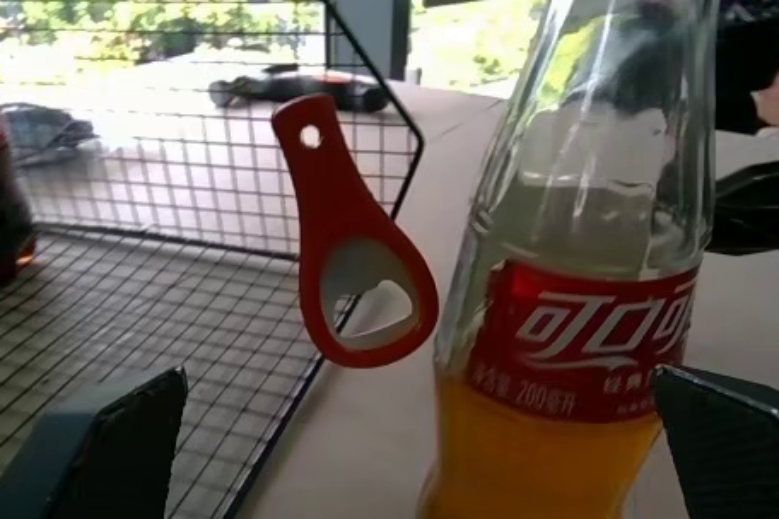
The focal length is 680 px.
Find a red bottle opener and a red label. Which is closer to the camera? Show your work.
Red bottle opener: pixel (354, 248), depth ≈ 18.0 cm
Red label: pixel (571, 349), depth ≈ 14.3 cm
Compare the depths: 14.3 < 18.0
Closer to the camera: red label
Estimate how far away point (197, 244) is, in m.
0.37
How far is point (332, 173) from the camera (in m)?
0.17
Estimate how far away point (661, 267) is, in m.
0.14
